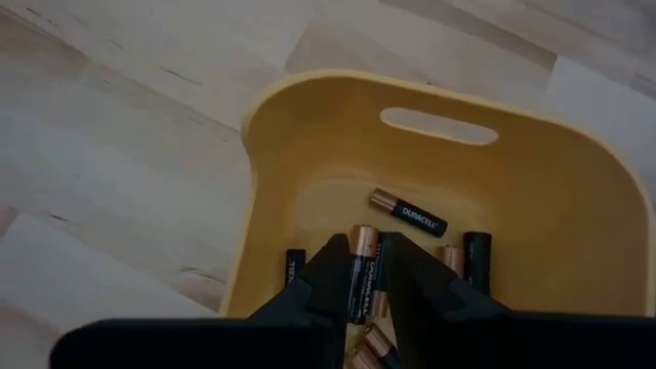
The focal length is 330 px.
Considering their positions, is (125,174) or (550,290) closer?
(550,290)

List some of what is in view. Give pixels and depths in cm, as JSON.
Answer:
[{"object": "yellow tray", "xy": [306, 122], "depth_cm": 14.2}]

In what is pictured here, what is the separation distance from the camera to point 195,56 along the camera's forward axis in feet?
0.665

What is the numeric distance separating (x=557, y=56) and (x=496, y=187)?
0.349ft

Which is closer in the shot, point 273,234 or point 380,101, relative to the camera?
point 380,101

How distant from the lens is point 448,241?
18.4 centimetres

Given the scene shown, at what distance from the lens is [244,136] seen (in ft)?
0.384

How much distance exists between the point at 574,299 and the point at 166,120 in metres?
0.221

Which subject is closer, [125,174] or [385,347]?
[385,347]

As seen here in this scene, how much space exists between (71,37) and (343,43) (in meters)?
0.167

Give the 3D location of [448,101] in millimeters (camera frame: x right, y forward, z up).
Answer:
(41, 117, 30)

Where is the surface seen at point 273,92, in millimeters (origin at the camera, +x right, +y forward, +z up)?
(-19, 113, 32)

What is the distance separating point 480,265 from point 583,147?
7.6 centimetres

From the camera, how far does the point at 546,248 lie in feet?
0.498

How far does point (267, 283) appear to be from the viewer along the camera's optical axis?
0.574 ft

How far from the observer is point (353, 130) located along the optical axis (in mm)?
155

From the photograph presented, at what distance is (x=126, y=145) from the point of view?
0.627ft

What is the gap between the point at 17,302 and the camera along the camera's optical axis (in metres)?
0.174
